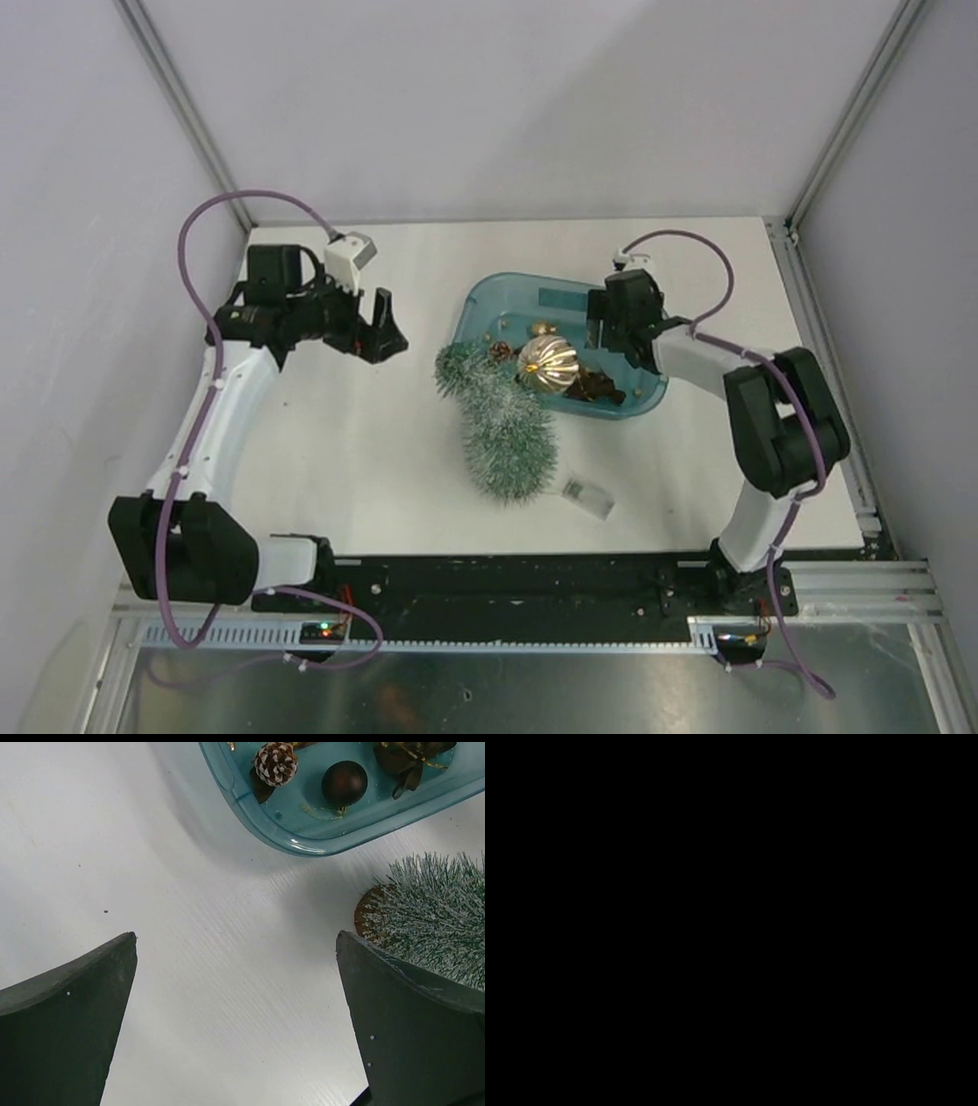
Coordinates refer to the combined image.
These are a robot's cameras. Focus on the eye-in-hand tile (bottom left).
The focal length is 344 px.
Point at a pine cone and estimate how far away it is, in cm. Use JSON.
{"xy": [276, 762], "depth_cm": 34.3}
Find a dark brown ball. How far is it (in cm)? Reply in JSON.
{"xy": [343, 781], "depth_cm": 35.0}
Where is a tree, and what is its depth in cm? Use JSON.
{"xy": [456, 917], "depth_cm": 26.6}
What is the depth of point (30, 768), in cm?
32.3
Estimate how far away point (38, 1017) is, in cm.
7.6
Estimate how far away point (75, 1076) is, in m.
0.093
